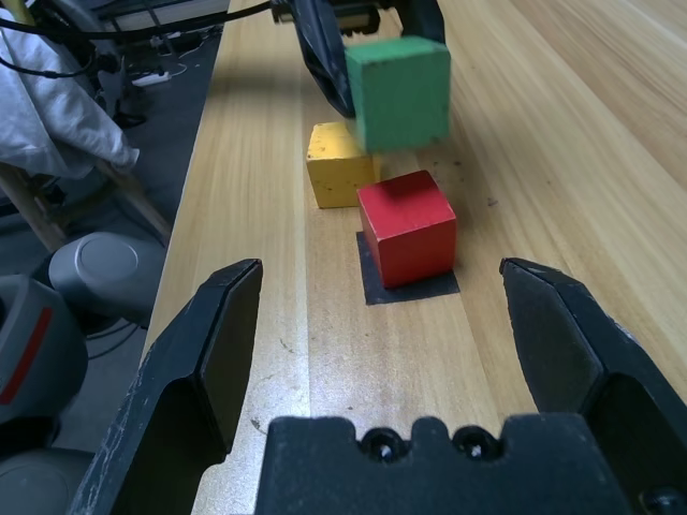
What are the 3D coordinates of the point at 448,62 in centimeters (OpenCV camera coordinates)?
(4.6, -8.1, 17.7)

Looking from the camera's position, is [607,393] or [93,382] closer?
[607,393]

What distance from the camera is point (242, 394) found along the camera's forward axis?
0.334 ft

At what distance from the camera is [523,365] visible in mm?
110

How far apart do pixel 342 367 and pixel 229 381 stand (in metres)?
0.114

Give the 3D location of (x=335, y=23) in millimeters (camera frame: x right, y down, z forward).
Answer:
(-1, -109, 196)

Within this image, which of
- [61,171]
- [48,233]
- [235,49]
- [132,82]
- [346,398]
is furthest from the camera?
[132,82]

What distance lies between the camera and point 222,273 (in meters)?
0.110

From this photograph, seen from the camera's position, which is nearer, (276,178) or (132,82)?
(276,178)

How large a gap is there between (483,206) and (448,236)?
0.199ft

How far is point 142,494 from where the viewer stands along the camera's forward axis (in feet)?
0.218

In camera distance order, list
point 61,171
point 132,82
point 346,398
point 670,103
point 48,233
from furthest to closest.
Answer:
point 132,82 → point 48,233 → point 61,171 → point 670,103 → point 346,398

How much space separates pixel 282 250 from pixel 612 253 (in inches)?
7.08

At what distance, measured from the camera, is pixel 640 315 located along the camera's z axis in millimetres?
194

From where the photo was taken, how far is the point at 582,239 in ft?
0.745

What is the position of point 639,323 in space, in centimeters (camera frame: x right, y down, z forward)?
(13.8, 3.1, 19.2)

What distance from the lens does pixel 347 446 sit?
59mm

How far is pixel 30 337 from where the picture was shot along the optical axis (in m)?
0.354

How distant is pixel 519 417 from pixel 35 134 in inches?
44.11

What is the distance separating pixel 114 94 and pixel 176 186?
672mm

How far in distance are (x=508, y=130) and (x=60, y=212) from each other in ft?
4.598

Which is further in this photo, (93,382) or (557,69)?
(93,382)

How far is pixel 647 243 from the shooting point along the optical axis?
219mm
